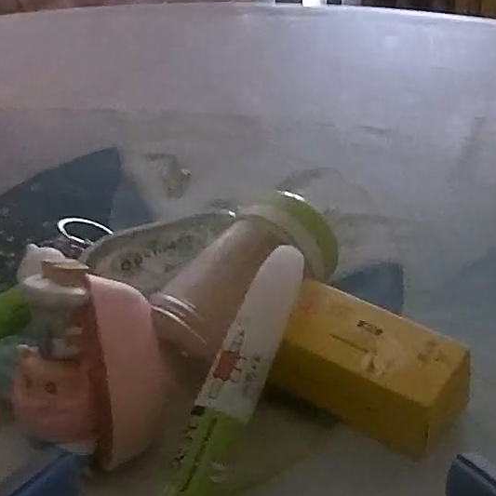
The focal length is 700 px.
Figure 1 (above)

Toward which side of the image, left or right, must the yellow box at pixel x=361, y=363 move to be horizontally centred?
left
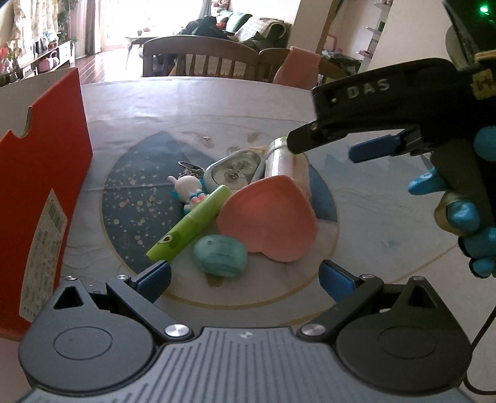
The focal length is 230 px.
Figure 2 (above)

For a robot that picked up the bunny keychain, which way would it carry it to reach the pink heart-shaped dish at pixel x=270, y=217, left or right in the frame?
right
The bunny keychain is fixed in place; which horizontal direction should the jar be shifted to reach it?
left
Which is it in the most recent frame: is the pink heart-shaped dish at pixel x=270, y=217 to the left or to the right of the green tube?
right
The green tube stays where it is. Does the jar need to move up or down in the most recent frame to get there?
down
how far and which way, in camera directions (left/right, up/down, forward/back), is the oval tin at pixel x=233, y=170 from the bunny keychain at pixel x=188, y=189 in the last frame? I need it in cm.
3.7 right; 2.0 up; 2.9 forward
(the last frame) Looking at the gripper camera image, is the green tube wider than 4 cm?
No
